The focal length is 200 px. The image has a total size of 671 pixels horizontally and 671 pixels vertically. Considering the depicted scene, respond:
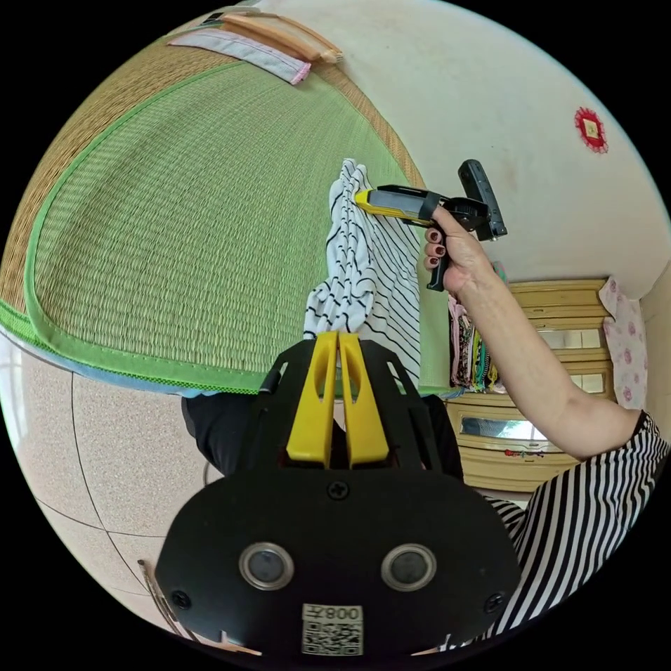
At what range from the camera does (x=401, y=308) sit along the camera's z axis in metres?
0.499

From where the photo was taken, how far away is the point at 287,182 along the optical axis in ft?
0.892

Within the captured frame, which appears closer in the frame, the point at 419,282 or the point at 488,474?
the point at 419,282

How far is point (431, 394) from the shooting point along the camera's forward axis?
32.29 inches

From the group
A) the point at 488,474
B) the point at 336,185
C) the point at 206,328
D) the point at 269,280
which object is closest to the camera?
the point at 206,328

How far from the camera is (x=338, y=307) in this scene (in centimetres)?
30.2

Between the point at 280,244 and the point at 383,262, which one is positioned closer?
the point at 280,244

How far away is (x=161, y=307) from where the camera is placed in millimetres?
145

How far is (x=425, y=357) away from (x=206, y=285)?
75.5 cm

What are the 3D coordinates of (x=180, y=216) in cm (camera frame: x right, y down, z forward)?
(-17.0, -13.2, 15.4)

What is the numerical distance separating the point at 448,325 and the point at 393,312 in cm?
104.0

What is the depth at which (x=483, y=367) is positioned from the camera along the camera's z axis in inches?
43.51

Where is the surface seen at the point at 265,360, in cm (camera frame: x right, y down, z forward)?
(-8.3, 2.9, 22.6)

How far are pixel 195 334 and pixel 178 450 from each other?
0.952m

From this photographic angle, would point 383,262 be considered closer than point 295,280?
No

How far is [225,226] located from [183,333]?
13.5cm

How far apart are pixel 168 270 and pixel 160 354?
8.4 centimetres

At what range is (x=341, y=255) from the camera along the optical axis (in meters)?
0.325

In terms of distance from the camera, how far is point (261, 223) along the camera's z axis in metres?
0.236

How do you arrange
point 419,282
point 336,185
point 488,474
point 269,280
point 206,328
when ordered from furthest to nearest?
point 488,474 > point 419,282 > point 336,185 > point 269,280 > point 206,328

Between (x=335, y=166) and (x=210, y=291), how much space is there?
1.388ft

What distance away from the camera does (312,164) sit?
317 millimetres

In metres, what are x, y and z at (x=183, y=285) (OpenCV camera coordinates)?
(-0.155, -0.052, 0.162)
